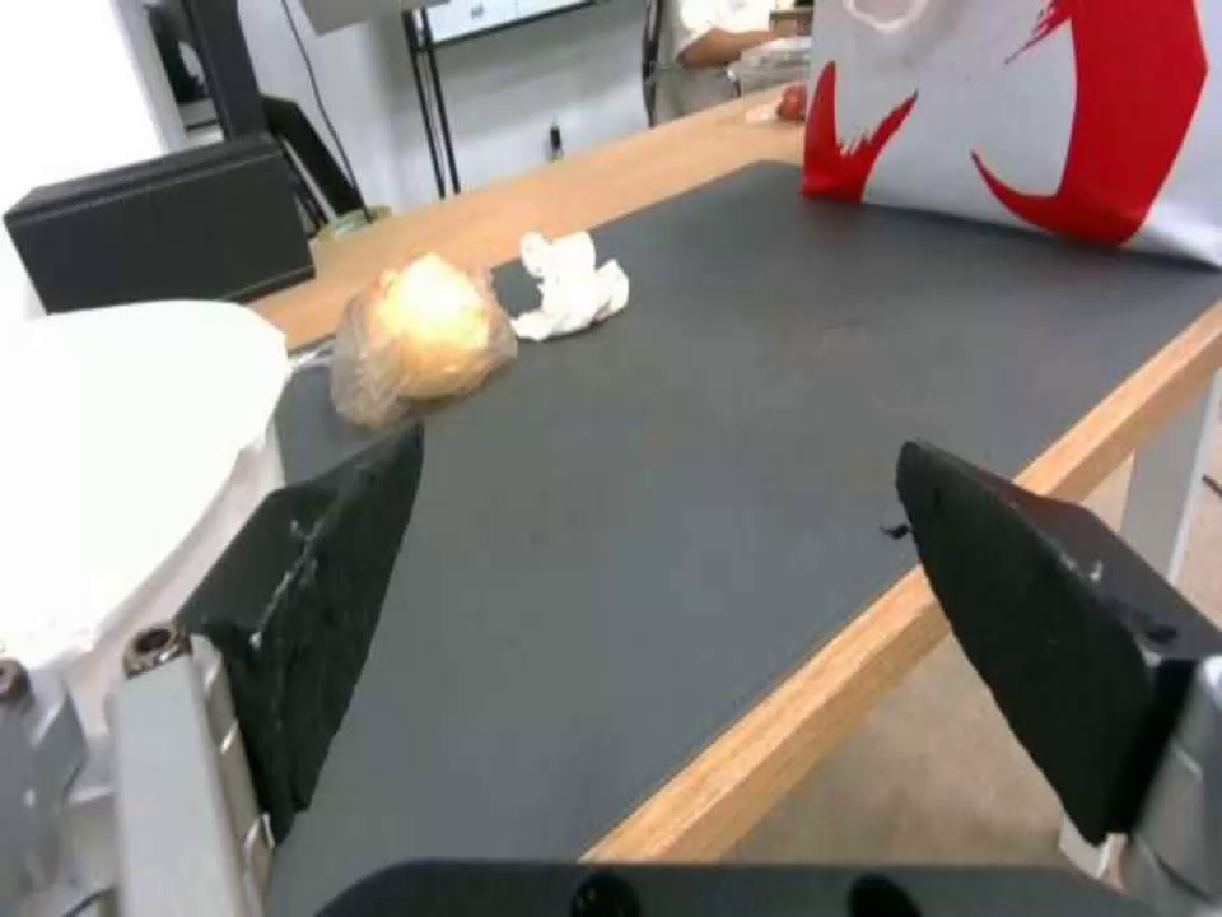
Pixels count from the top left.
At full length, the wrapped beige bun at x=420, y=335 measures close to 99 millimetres.
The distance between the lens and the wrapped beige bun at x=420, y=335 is 341 millimetres.
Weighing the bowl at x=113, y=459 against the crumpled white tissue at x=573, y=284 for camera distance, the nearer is the bowl.
